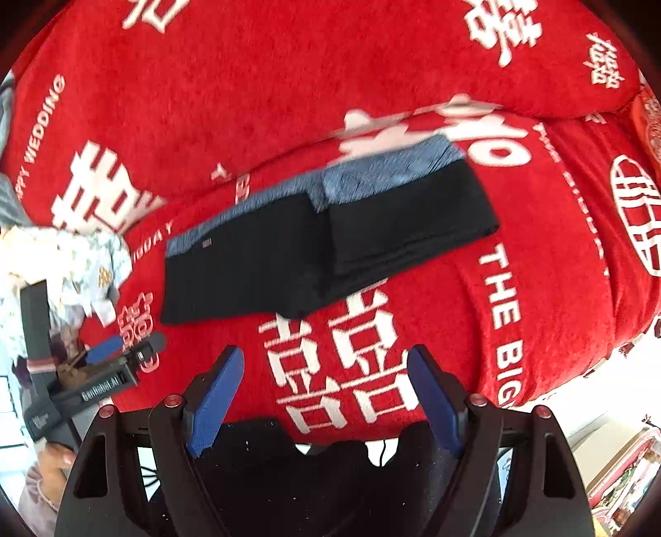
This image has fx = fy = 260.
Where along the depth axis is the surface at [176, 367], counting from the camera? Answer in m. Roughly is fine. Answer in a sentence.
The surface at [176, 367] sits about 0.42m away.
Is the surface at [255, 217] more distant from the camera than 0.3m?
yes
Give the depth of the surface at [302, 329] relative to the camera. Answer in m. Roughly is fine. Answer in a sentence.
The depth is 0.35m.
Tell me the distance from the viewpoint to the surface at [357, 65]. Answer in m. Roughly is fine. Tell me briefly.
Looks like 0.27m.
Please report the distance between the lens and the surface at [508, 218]. Answer in m. Roughly is fine. Tell me briefly.
0.30m, roughly.
what is distance of the surface at [464, 257] to the camera
Answer in m. Roughly is fine. Tell me briefly.
Maybe 0.31m.
Could you work out the distance between the surface at [357, 65] and the surface at [464, 257]? Answer in m. Roughly is fine. Tell me briefly.
Around 0.31m.
Using depth, how far is the surface at [176, 367] from the surface at [514, 148]? Answer in m. Roughly is fine. Tell me briefly.
roughly 0.76m
